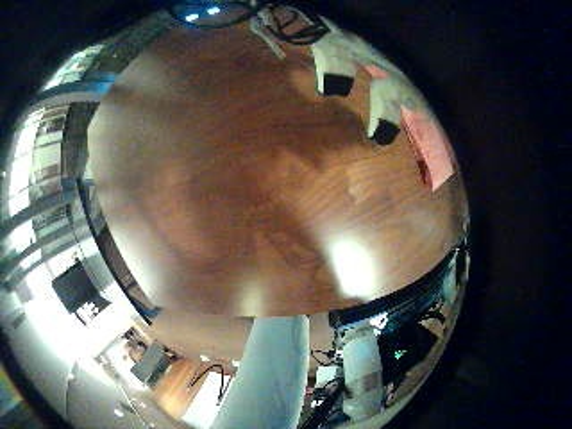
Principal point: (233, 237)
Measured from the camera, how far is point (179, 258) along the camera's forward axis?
8.02 inches

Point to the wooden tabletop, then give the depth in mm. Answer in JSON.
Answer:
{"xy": [251, 170], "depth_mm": 121}

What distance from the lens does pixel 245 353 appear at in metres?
0.788

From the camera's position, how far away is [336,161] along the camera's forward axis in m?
0.090

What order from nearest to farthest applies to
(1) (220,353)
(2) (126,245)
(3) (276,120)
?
(3) (276,120), (2) (126,245), (1) (220,353)

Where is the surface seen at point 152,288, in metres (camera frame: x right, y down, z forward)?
(-0.196, 0.125, 0.287)

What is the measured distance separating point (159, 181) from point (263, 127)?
144 mm

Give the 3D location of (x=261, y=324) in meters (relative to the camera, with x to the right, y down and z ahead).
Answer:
(0.236, 0.700, 0.951)

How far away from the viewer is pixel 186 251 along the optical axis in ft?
0.630

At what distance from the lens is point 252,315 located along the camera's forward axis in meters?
0.200

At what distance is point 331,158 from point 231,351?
9.671 ft

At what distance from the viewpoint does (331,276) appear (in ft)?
0.430

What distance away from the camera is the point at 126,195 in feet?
0.652

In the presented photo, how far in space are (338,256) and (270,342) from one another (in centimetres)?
95.8

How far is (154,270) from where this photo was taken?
24.9cm

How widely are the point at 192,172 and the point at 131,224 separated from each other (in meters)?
0.177

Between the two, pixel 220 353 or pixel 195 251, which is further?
pixel 220 353

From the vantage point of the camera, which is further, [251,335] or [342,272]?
[251,335]
